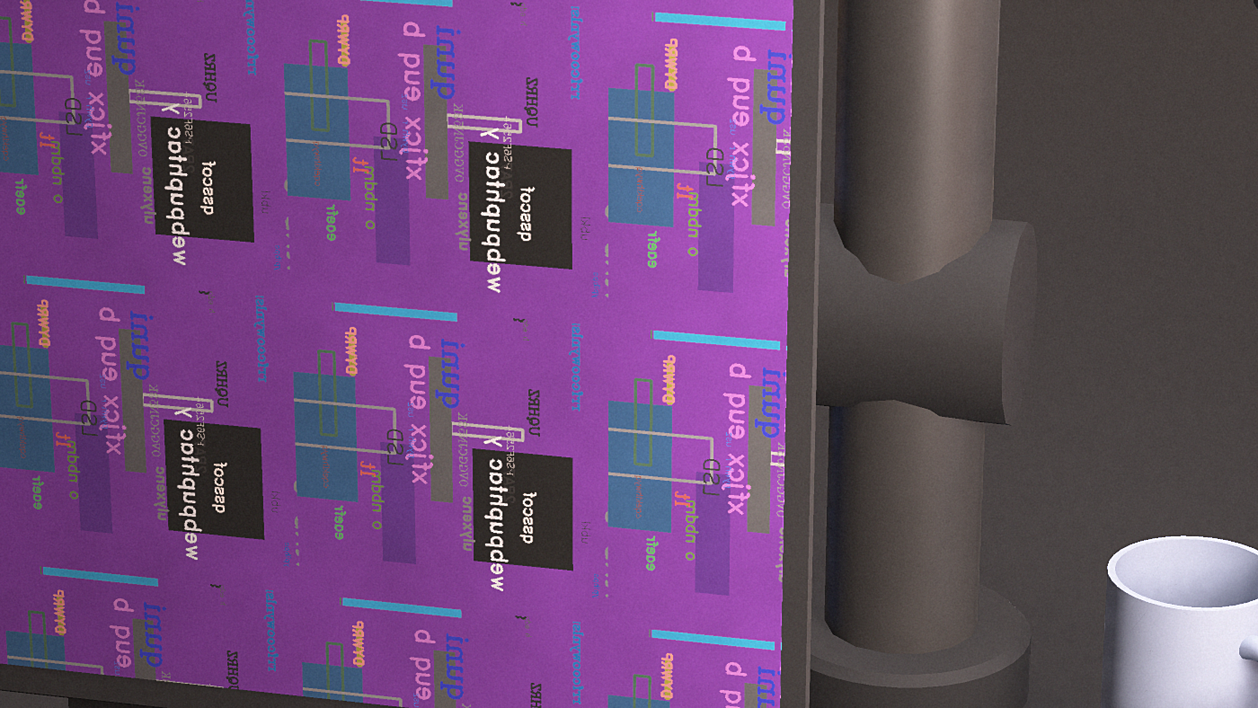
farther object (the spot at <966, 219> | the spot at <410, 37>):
the spot at <966, 219>
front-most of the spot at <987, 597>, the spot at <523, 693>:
the spot at <523, 693>
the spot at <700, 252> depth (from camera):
1.4 m
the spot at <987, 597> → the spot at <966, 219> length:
0.2 m
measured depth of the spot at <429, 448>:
1.4 m
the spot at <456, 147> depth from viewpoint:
1.4 m
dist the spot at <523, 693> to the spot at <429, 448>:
0.1 m
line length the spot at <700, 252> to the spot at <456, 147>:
0.1 m
